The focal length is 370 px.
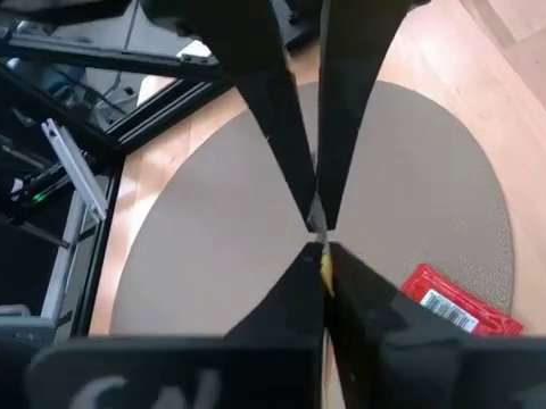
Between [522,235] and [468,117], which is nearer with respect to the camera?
[522,235]

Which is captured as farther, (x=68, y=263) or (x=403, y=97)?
(x=68, y=263)

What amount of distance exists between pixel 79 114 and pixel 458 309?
52.6 centimetres

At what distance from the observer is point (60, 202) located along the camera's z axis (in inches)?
25.00

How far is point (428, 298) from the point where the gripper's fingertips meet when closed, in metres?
0.14

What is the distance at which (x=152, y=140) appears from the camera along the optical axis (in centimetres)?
54.9

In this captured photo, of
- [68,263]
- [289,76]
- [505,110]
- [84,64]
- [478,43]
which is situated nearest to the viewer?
[289,76]

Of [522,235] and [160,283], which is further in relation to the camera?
[160,283]

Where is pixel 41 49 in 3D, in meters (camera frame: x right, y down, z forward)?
(-0.261, -0.175, 0.424)

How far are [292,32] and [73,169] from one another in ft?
1.12

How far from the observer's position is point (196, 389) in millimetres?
37

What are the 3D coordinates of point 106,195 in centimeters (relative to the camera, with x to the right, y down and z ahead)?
(-23.8, -1.2, 53.8)

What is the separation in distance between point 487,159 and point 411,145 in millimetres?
58

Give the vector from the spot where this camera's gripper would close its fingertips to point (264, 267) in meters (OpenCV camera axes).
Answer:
(-0.021, 0.035, 0.204)

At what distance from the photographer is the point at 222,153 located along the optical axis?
0.43 m

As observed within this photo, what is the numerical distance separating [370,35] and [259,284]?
0.24 meters

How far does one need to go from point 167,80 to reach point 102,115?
4.44 inches

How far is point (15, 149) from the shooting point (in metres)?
0.66

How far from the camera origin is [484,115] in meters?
0.26

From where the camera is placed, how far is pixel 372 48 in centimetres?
9.6

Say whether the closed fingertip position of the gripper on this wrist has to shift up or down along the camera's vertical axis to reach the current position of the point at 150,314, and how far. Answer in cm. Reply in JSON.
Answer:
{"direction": "down", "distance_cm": 8.9}

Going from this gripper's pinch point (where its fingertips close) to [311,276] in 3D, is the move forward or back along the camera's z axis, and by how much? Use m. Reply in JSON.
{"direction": "back", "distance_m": 0.027}

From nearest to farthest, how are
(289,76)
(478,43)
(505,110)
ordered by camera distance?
(289,76), (505,110), (478,43)

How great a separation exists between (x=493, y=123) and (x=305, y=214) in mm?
208

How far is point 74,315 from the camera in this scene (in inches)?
17.17

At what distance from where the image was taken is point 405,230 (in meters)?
0.26

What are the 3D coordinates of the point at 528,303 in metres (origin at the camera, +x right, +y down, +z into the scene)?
(0.138, 0.054, 0.195)
